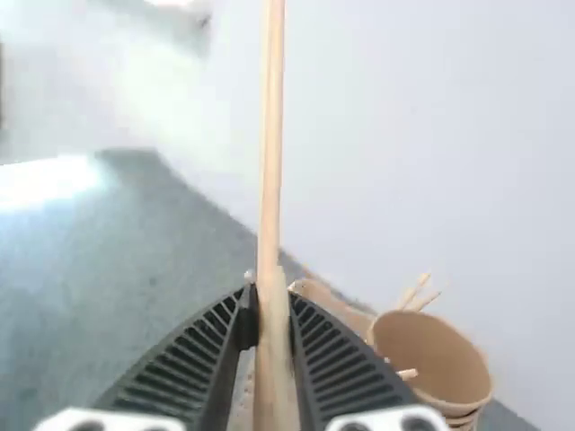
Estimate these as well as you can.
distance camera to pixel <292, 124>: 59.1 centimetres
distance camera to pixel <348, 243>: 58.3 centimetres
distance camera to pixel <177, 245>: 51.9 centimetres
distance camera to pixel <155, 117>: 77.3 centimetres
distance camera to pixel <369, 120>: 51.5 centimetres
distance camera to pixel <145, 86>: 77.0 centimetres
